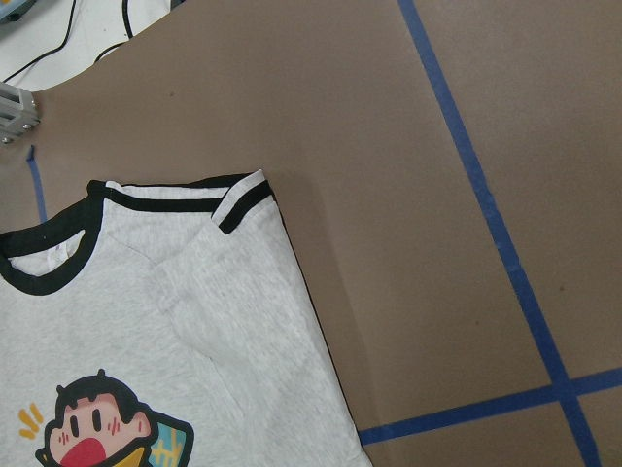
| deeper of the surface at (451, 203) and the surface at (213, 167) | surface at (213, 167) |
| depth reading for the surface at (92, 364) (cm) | 41 |
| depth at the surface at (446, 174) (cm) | 31 |
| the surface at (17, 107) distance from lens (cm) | 45 |
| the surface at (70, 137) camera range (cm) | 46 |
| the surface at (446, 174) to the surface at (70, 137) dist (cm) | 37 |
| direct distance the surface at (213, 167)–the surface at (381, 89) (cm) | 16 |
